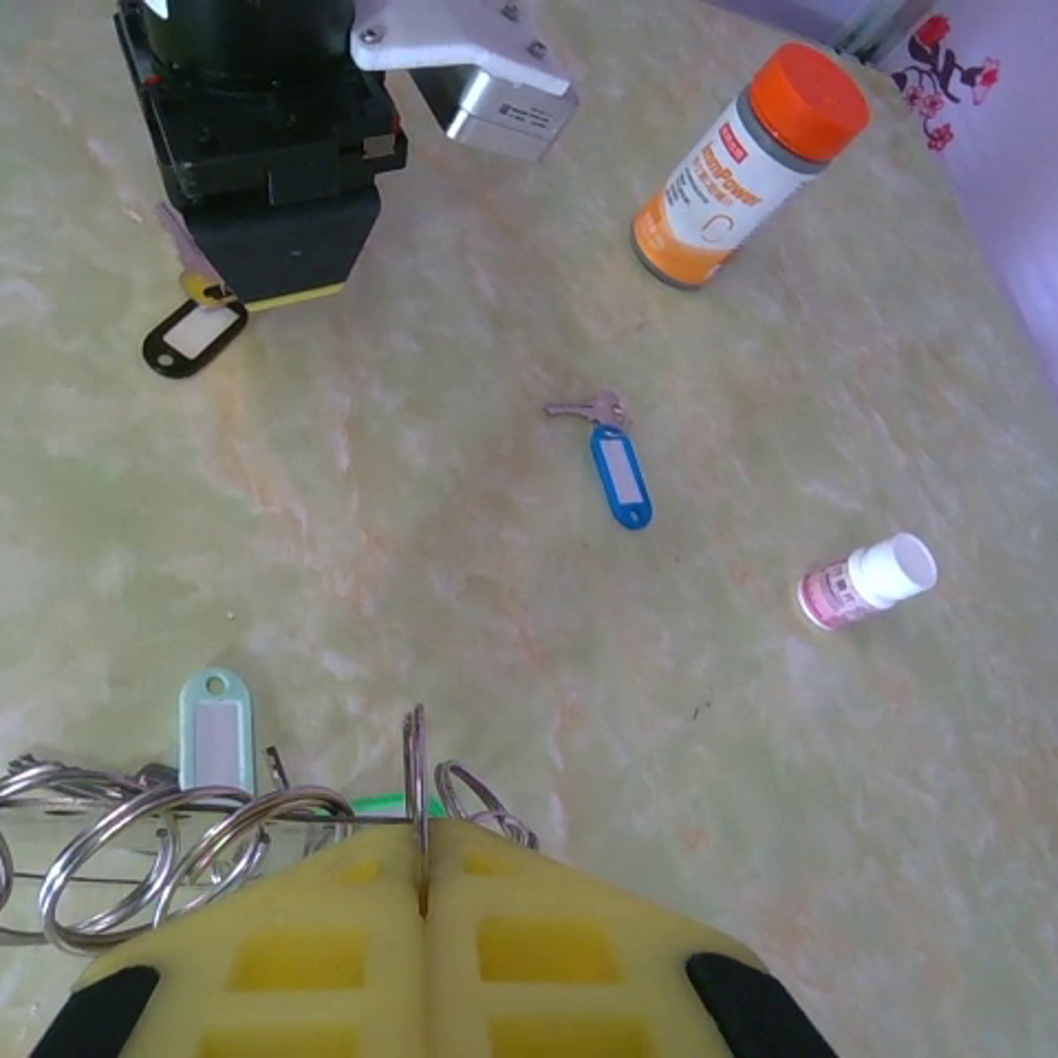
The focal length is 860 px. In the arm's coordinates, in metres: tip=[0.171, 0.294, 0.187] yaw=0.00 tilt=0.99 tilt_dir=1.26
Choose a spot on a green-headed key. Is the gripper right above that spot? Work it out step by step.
Green-headed key: pixel (217, 728)
Going straight down, the gripper lands at: (159, 941)
Gap right in the picture ≈ 0.010 m
Gap up in the picture ≈ 0.059 m
Picture right, in the arm's axes = (cos(yaw), sin(yaw)) = (cos(0.00), sin(0.00)) = (1.000, 0.000)
Picture up, in the arm's axes = (-sin(yaw), cos(yaw)) = (0.000, 1.000)
Move = gap right * picture right + gap up * picture up = 0.010 * (1.000, 0.000) + 0.059 * (0.000, 1.000) = (0.010, 0.059) m
Target = tip + move = (0.171, 0.294) + (0.010, 0.059) = (0.181, 0.353) m
Distance to move = sqrt(0.010^2 + 0.059^2) = 0.060 m
Lined up (within 0.02 m)? 0.060 >= 0.02, so no
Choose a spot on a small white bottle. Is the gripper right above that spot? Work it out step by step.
Small white bottle: pixel (862, 585)
Going straight down, the gripper lands at: (159, 941)
Gap right in the picture ≈ 0.270 m
Gap up in the picture ≈ 0.133 m
Picture right, in the arm's axes = (cos(yaw), sin(yaw)) = (cos(0.00), sin(0.00)) = (1.000, 0.000)
Picture up, in the arm's axes = (-sin(yaw), cos(yaw)) = (0.000, 1.000)
Move = gap right * picture right + gap up * picture up = 0.270 * (1.000, 0.000) + 0.133 * (0.000, 1.000) = (0.270, 0.133) m
Target = tip + move = (0.171, 0.294) + (0.270, 0.133) = (0.441, 0.427) m
Distance to move = sqrt(0.270^2 + 0.133^2) = 0.301 m
Lined up (within 0.02 m)? 0.301 >= 0.02, so no
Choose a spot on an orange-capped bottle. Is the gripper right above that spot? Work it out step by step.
Orange-capped bottle: pixel (743, 166)
Going straight down, the gripper lands at: (159, 941)
Gap right in the picture ≈ 0.210 m
Gap up in the picture ≈ 0.312 m
Picture right, in the arm's axes = (cos(yaw), sin(yaw)) = (cos(0.00), sin(0.00)) = (1.000, 0.000)
Picture up, in the arm's axes = (-sin(yaw), cos(yaw)) = (0.000, 1.000)
Move = gap right * picture right + gap up * picture up = 0.210 * (1.000, 0.000) + 0.312 * (0.000, 1.000) = (0.210, 0.312) m
Target = tip + move = (0.171, 0.294) + (0.210, 0.312) = (0.381, 0.606) m
Distance to move = sqrt(0.210^2 + 0.312^2) = 0.376 m
Lined up (within 0.02 m)? 0.376 >= 0.02, so no
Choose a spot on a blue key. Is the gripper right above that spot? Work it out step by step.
Blue key: pixel (622, 474)
Going straight down, the gripper lands at: (159, 941)
Gap right in the picture ≈ 0.174 m
Gap up in the picture ≈ 0.182 m
Picture right, in the arm's axes = (cos(yaw), sin(yaw)) = (cos(0.00), sin(0.00)) = (1.000, 0.000)
Picture up, in the arm's axes = (-sin(yaw), cos(yaw)) = (0.000, 1.000)
Move = gap right * picture right + gap up * picture up = 0.174 * (1.000, 0.000) + 0.182 * (0.000, 1.000) = (0.174, 0.182) m
Target = tip + move = (0.171, 0.294) + (0.174, 0.182) = (0.345, 0.476) m
Distance to move = sqrt(0.174^2 + 0.182^2) = 0.252 m
Lined up (within 0.02 m)? 0.252 >= 0.02, so no
